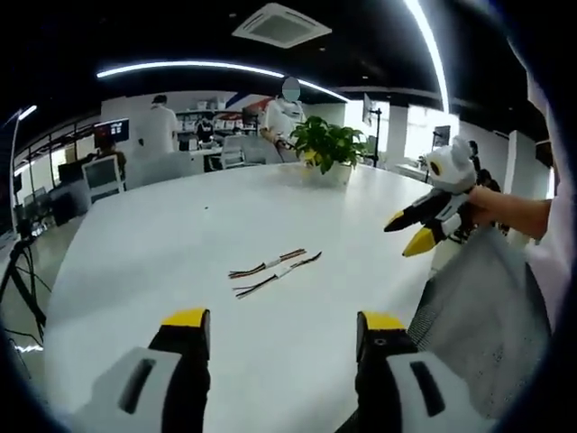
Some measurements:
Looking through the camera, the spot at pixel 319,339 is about 20.4 centimetres away.
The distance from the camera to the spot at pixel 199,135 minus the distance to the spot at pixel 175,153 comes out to 285.6 centimetres.
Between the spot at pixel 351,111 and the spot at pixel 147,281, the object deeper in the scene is the spot at pixel 351,111.
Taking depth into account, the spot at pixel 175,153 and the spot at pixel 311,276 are 112.1 centimetres apart.
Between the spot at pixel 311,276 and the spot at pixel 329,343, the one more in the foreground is the spot at pixel 329,343.
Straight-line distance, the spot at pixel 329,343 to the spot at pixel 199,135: 477.7 centimetres.
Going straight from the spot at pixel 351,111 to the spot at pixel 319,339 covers 638.4 centimetres.
